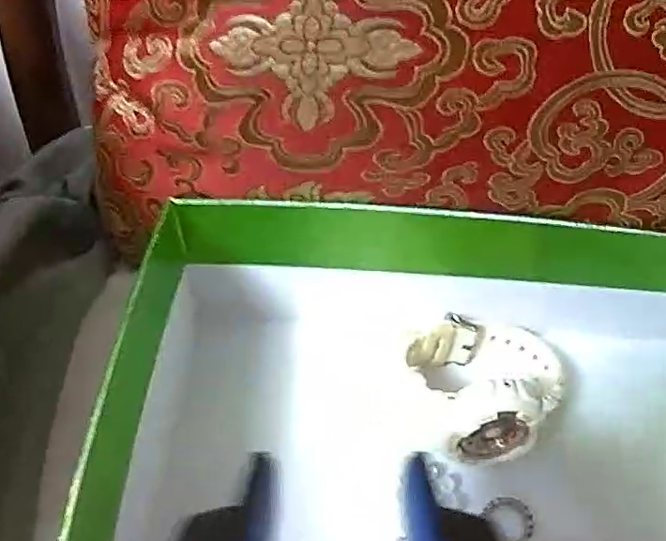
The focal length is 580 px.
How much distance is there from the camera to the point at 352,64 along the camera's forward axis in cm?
16.6

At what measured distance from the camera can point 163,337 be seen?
207mm

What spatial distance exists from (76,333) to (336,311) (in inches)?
4.66

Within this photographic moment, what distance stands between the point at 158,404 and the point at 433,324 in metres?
0.11

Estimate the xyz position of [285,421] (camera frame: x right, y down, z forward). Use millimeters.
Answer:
(-19, 61, 228)

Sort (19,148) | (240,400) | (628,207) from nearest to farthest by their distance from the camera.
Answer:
(628,207), (240,400), (19,148)

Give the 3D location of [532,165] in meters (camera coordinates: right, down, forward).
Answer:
(0.069, -0.037, 0.190)

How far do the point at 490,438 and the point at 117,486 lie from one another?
0.13 m

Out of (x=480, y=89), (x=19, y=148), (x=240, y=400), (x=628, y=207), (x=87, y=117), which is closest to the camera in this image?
(x=480, y=89)

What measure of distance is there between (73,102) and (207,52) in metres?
0.19

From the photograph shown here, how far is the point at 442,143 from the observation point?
0.18 meters

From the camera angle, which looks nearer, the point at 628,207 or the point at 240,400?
the point at 628,207

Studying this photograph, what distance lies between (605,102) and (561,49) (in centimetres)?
2.6

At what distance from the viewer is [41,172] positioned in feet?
0.89

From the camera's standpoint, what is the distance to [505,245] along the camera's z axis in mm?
217

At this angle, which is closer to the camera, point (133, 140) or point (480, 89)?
point (480, 89)

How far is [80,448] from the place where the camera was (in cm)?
21.1

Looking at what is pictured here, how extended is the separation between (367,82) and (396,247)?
7.3 cm

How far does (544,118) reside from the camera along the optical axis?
0.17 m

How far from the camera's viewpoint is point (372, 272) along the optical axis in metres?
0.23

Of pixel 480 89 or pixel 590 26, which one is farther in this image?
pixel 480 89

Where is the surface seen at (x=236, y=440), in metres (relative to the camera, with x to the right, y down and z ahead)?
(-0.039, 0.067, 0.221)

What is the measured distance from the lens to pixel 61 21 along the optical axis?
0.928 feet
